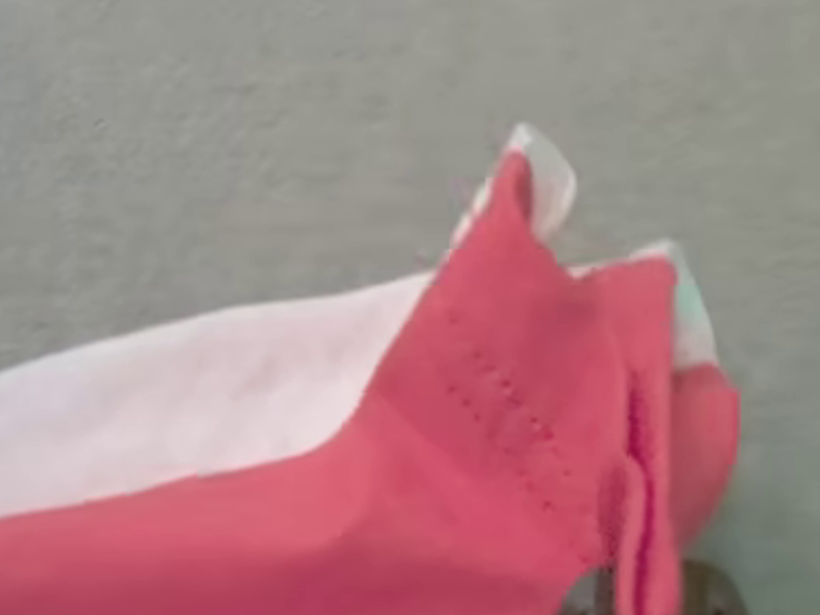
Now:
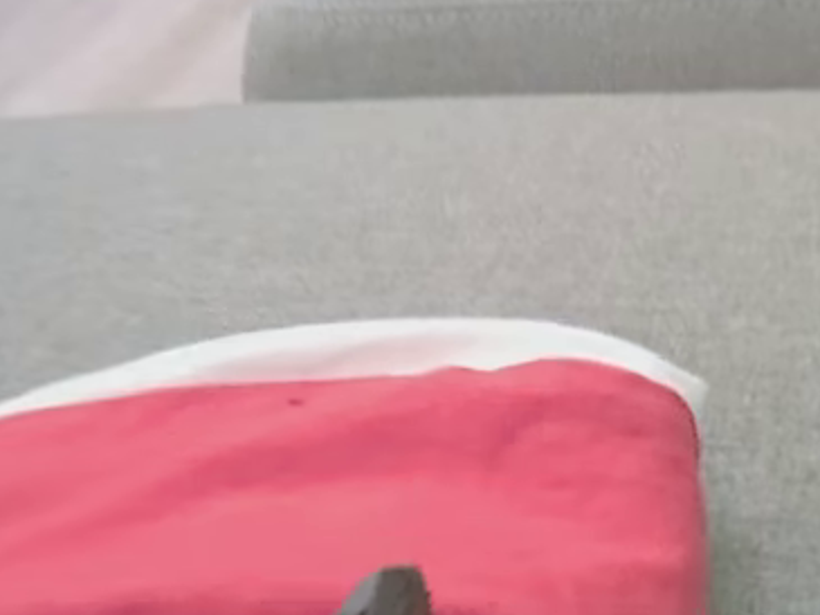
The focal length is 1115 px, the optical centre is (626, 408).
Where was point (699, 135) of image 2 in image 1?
out of view
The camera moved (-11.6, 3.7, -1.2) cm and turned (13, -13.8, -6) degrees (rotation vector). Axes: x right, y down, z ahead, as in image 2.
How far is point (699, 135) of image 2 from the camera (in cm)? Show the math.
Match in image 1: out of view, so can't triangulate
Depth by eye ~ 32.2 cm
